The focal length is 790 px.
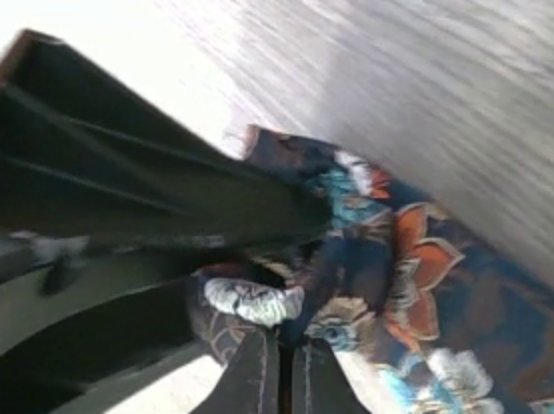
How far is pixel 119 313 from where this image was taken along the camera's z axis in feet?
0.585

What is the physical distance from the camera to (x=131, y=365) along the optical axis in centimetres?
17.2

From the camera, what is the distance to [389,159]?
0.182m

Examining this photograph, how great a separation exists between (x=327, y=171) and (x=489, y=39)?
0.158 feet

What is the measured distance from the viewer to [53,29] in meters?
0.372

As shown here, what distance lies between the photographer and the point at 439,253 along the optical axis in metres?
0.161

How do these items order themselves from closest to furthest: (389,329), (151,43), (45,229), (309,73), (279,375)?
1. (279,375)
2. (45,229)
3. (389,329)
4. (309,73)
5. (151,43)

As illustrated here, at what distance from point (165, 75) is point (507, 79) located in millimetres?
152

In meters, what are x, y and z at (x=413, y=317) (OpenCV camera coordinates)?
(0.028, 0.023, 0.162)

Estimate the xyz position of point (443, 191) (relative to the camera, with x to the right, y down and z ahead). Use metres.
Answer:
(0.036, -0.003, 0.168)

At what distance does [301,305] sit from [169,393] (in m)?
0.182

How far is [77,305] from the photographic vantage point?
0.141 metres

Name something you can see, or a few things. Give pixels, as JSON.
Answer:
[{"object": "tie", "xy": [503, 383]}]

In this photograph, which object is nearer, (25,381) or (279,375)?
(279,375)

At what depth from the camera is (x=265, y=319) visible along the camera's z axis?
141mm

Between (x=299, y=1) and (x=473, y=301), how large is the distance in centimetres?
9.5

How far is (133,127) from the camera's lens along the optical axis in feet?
0.592

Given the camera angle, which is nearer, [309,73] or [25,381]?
[25,381]
